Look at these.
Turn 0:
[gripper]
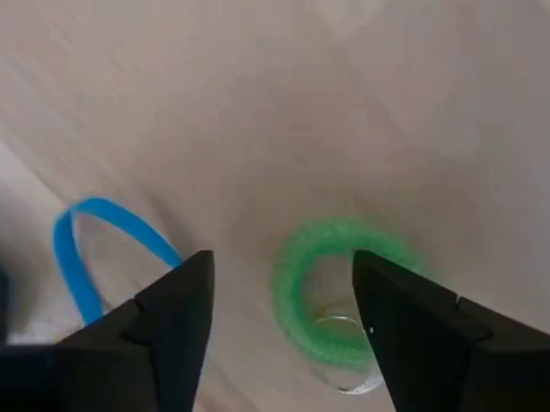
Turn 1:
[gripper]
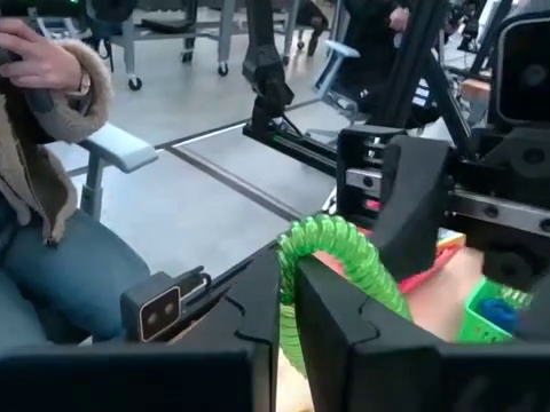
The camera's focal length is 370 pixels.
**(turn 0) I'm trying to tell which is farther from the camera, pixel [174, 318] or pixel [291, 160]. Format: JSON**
{"result": "pixel [291, 160]"}

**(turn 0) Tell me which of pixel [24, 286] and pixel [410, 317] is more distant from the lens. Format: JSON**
{"result": "pixel [24, 286]"}

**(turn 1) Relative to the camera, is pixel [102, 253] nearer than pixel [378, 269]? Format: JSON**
{"result": false}

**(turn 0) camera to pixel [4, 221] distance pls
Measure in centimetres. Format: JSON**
{"result_cm": 11.3}

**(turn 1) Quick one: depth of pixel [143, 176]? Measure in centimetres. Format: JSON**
{"result_cm": 208.7}

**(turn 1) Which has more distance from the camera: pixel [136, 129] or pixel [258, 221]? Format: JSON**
{"result": "pixel [136, 129]"}

